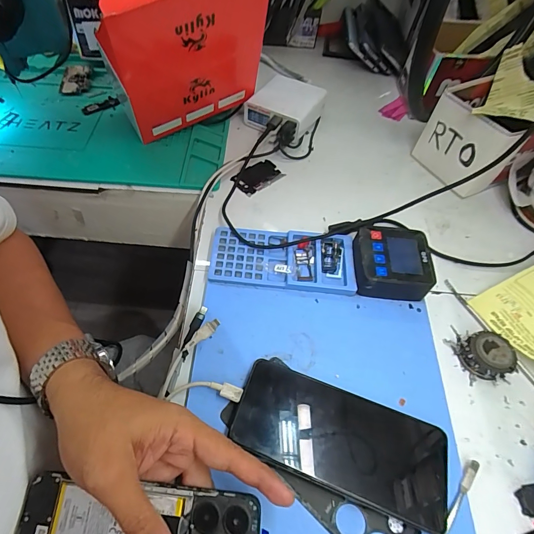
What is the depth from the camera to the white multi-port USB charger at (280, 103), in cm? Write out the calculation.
Edges: (245, 102), (312, 129)
Actual span parallel to the image plane ≈ 10.4 cm
Apparent span = √((312 - 245)² + (129 - 102)²) = 72 px
Focal length ≈ 360 px
Distance from the camera = focal length × actual span / apparent span = 360 × 10.4 / 72 = 52.0 cm
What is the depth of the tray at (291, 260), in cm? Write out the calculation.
Edges: (210, 252), (353, 266)
Actual span parallel to the image plane ≈ 15.2 cm
Apparent span = √((353 - 210)² + (266 - 252)²) = 144 px
Distance from the camera = focal length × actual span / apparent span = 360 × 15.2 / 144 = 38.0 cm
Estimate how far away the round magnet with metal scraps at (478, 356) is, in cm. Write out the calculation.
Edges: (454, 355), (517, 355)
Actual span parallel to the image plane ≈ 5.8 cm
Apparent span = 517 - 454 = 63 px
Distance from the camera = focal length × actual span / apparent span = 360 × 5.8 / 63 = 33.1 cm
